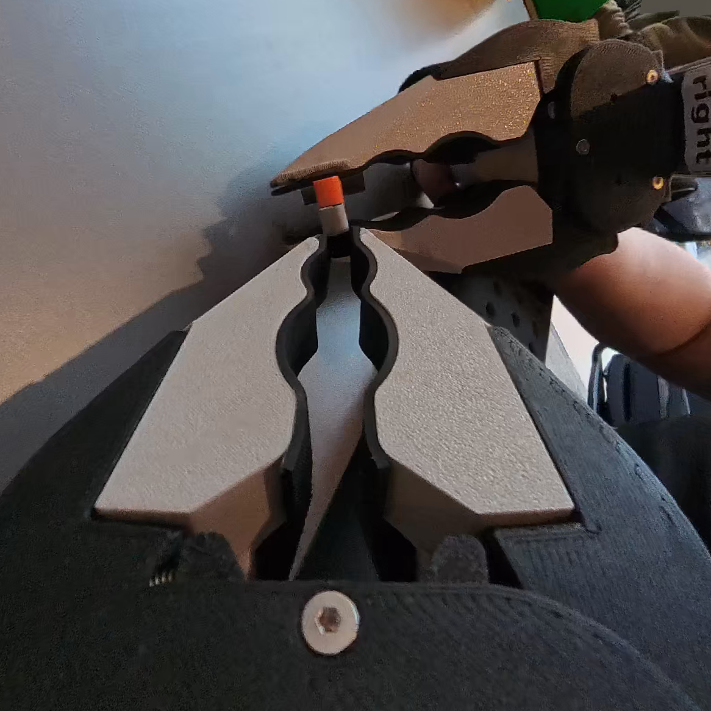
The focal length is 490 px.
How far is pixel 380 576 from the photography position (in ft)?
0.57

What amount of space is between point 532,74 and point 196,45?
0.12m

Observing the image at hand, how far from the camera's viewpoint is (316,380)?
18.4 cm

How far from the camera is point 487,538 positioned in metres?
0.07

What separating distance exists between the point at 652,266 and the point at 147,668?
1.305 feet

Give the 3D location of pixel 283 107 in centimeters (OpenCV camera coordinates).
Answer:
(-3.0, -10.4, 19.0)

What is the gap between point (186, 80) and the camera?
15.4 cm

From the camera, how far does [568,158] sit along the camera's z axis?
0.18 meters

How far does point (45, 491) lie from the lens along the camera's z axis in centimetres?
7.0

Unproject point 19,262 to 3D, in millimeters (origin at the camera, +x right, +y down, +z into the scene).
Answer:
(-78, -22, 111)

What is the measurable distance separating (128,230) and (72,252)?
17 mm

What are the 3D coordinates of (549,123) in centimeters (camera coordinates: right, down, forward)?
(7.4, -8.9, 17.7)

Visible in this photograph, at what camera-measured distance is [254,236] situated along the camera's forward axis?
16.9 centimetres

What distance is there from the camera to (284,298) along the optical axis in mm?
103

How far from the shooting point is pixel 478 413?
0.08 metres
